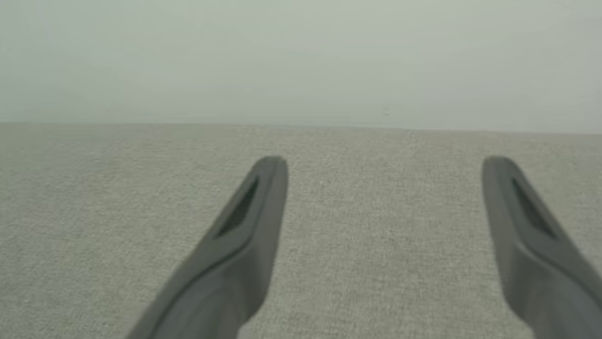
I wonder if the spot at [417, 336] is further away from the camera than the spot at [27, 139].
no
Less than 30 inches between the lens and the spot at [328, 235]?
yes
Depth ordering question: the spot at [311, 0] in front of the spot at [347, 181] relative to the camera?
no
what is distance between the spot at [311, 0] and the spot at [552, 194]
Around 15.1 inches, point to point.
